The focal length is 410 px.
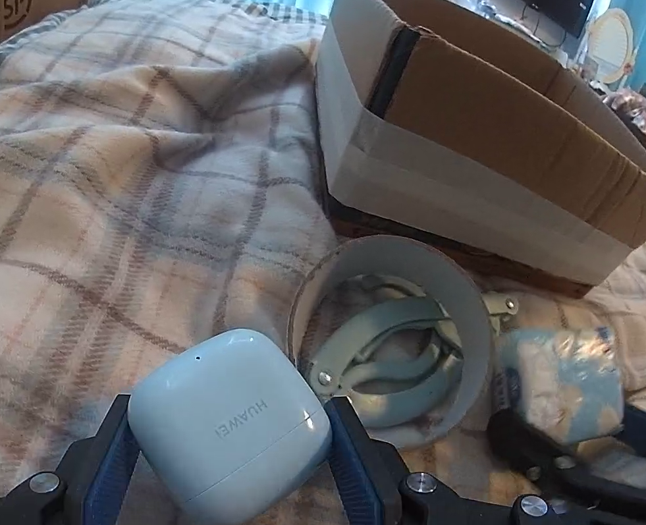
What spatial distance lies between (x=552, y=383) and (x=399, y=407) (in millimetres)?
72

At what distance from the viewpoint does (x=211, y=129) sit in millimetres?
242

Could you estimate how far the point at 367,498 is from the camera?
3.03 inches

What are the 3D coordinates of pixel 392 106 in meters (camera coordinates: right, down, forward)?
(0.029, -0.061, 0.151)

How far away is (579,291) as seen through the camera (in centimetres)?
24.3

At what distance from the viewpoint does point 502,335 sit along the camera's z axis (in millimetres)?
188

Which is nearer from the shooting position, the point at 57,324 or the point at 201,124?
the point at 57,324

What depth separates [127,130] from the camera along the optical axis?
167 millimetres

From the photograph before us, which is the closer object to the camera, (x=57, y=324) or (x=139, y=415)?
(x=139, y=415)

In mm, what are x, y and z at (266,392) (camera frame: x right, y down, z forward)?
(-14, 33, 99)

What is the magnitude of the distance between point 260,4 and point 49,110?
0.484m

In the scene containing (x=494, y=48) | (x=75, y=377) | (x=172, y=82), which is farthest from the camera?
(x=494, y=48)

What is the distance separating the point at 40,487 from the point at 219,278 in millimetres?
117

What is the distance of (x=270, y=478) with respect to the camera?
0.291 feet

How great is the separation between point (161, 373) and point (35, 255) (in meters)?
0.076

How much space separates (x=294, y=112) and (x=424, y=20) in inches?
5.64

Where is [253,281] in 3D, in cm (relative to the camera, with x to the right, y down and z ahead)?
(-2.8, 0.8, 16.2)

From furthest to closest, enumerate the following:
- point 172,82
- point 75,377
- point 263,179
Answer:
point 172,82
point 263,179
point 75,377

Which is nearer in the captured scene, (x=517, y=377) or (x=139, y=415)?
(x=139, y=415)

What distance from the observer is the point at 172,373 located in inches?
3.72

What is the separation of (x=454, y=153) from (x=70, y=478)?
0.175 metres

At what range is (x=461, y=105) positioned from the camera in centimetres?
14.8

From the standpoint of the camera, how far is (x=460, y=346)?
177 mm
